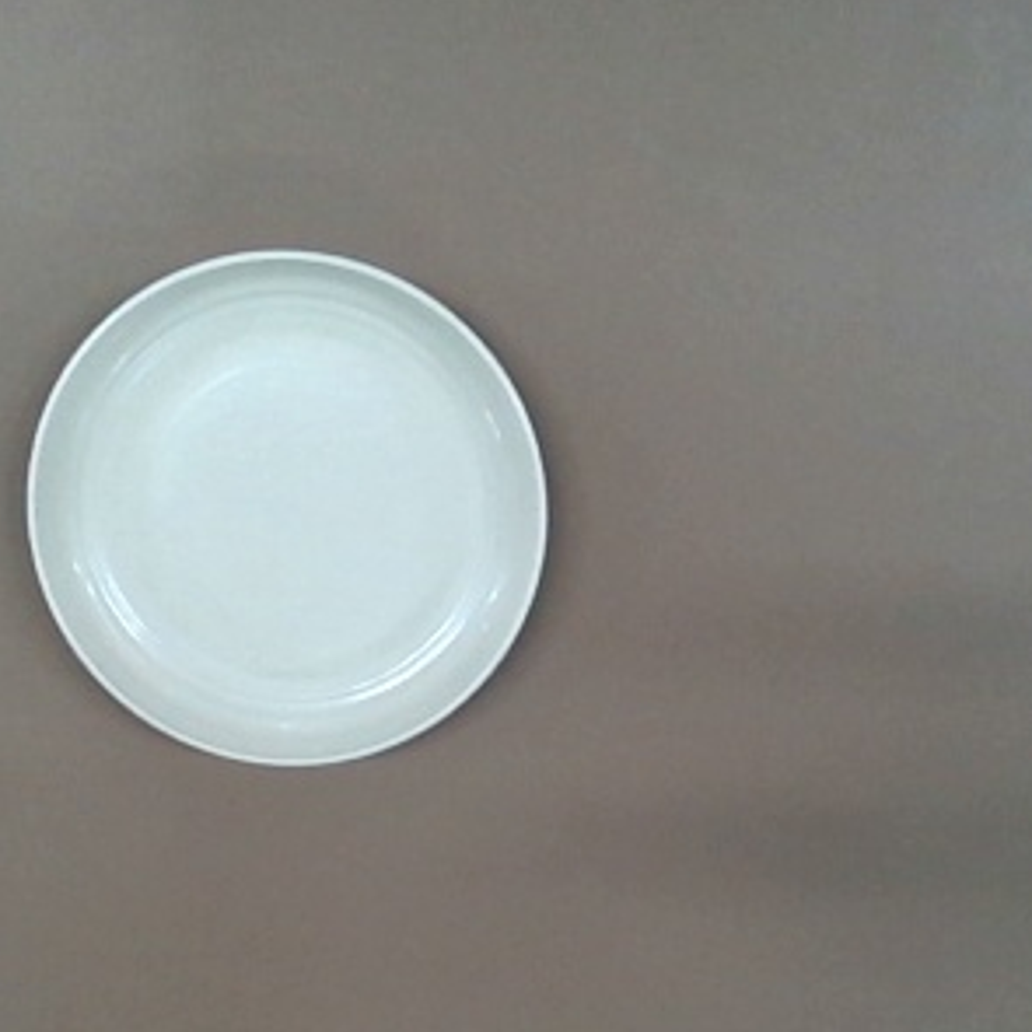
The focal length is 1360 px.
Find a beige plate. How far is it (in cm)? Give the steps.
Pixel: (288, 505)
Edges: (26, 510), (547, 510)
Size in pixels = 547 − 26 = 521 px
True size ≈ 19.9 cm
Depth = focal length × true size ÷ size in pixels = 1360 × 19.9 ÷ 521 = 51.9 cm
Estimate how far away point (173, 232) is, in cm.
51.0
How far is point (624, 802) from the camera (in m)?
0.58
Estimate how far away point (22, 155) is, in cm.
50.1
